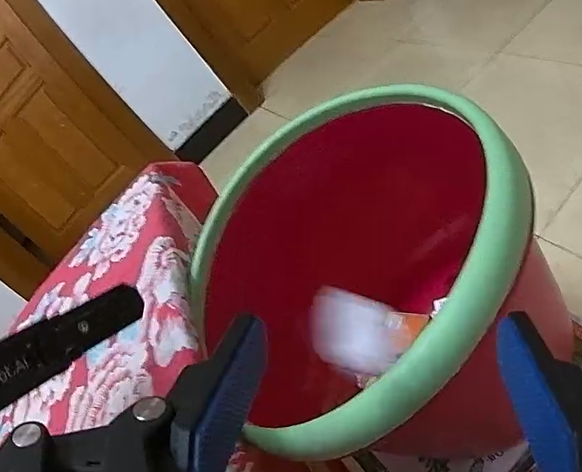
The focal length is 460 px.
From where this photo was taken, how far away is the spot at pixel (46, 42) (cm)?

149.7 cm

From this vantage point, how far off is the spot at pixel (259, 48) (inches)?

82.6 in

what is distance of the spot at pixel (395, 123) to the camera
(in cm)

30.5 cm

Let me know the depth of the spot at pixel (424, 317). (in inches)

16.3 in

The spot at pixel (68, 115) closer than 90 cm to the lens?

no

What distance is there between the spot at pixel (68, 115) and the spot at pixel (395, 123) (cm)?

195.1 cm

